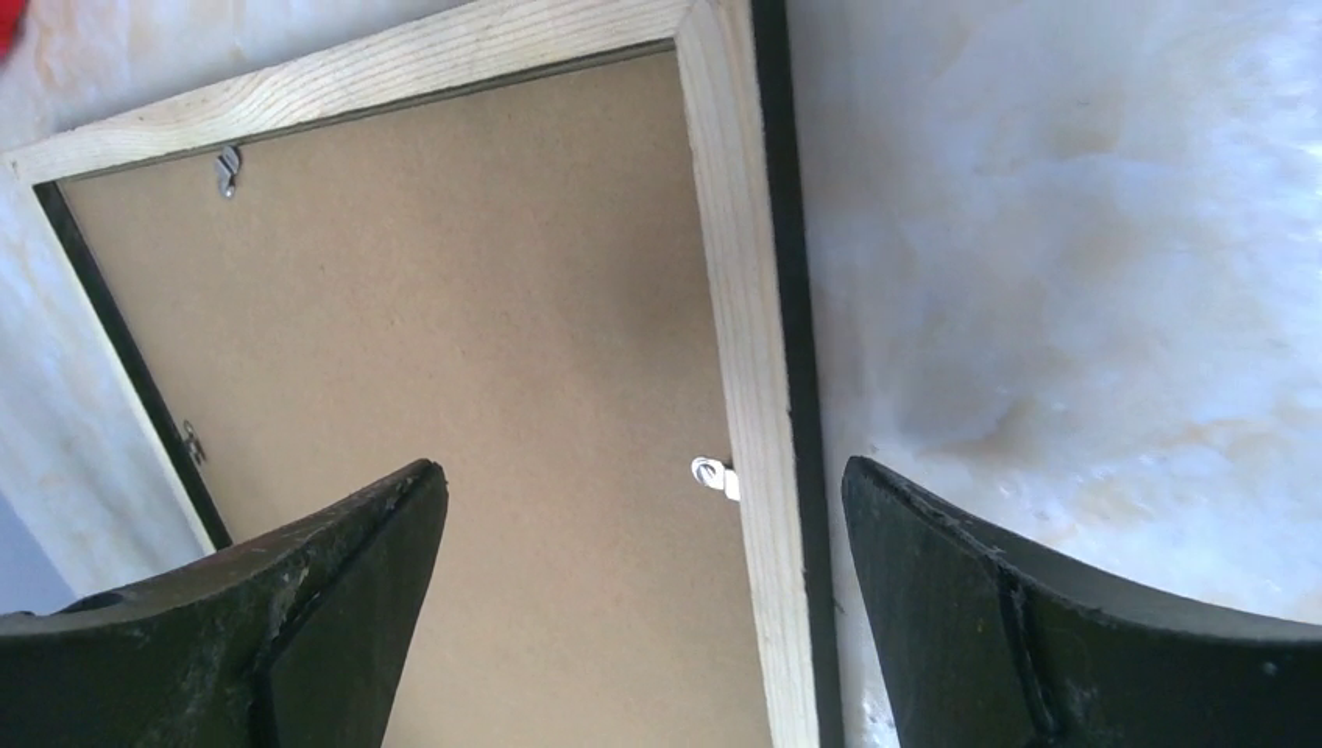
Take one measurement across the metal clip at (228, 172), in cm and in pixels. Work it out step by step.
True size: about 1.9 cm
Edges: (228, 145), (228, 198)
Apparent size = 198 - 145 = 53 px
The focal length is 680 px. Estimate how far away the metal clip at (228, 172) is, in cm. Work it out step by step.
Distance from the camera = focal length * true size / apparent size = 680 * 1.9 / 53 = 24.4 cm
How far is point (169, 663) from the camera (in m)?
0.064
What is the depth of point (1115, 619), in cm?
6.5
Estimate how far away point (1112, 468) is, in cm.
13.9
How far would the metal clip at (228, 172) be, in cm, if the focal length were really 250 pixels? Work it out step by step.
Distance from the camera = focal length * true size / apparent size = 250 * 1.9 / 53 = 9.0 cm
